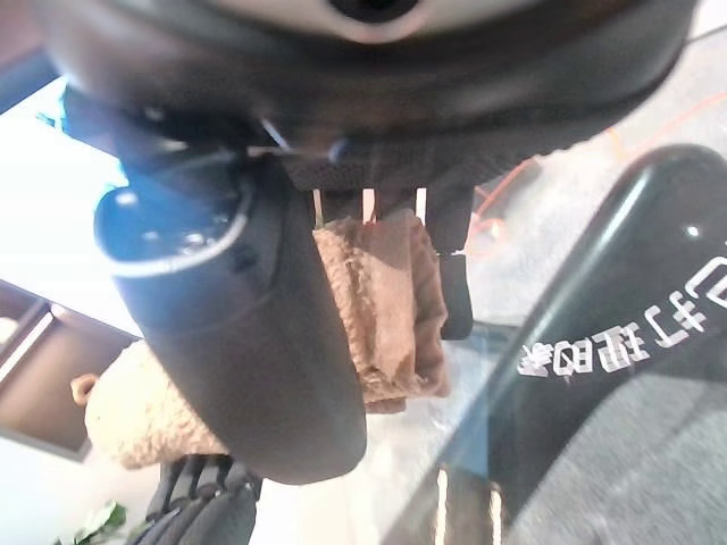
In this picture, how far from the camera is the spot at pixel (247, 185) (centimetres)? approx. 5.2 centimetres
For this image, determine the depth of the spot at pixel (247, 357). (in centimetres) approx. 6.0 centimetres
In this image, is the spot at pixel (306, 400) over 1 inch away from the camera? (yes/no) yes
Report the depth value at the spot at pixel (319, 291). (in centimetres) approx. 6.7 centimetres
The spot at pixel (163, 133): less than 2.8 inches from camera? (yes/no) yes
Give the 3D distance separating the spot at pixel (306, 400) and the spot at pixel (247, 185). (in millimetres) approx. 42 millimetres
